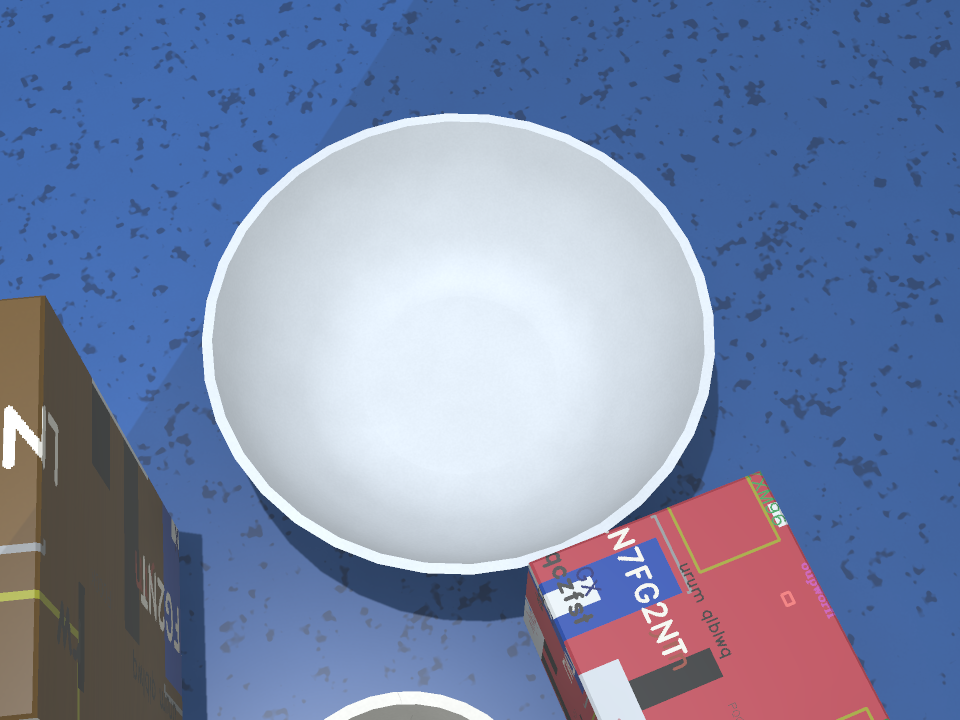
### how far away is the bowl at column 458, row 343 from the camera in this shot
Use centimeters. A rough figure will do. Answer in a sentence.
The bowl at column 458, row 343 sits 49 cm from the camera.

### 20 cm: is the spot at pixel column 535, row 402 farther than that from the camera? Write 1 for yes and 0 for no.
1

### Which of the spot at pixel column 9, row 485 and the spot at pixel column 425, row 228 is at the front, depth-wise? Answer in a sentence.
Of the spot at pixel column 9, row 485 and the spot at pixel column 425, row 228, nearest the camera position is the spot at pixel column 9, row 485.

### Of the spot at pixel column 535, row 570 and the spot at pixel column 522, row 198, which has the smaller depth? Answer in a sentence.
Looking at the spot at pixel column 535, row 570 and the spot at pixel column 522, row 198, what sits nearer the lens is the spot at pixel column 535, row 570.

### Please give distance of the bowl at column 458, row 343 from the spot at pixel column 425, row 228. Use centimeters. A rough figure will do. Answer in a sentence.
The bowl at column 458, row 343 and the spot at pixel column 425, row 228 sit about 4 cm from each other.

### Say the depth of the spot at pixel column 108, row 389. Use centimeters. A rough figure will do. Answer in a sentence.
In this image, the depth of the spot at pixel column 108, row 389 is roughly 49 cm.

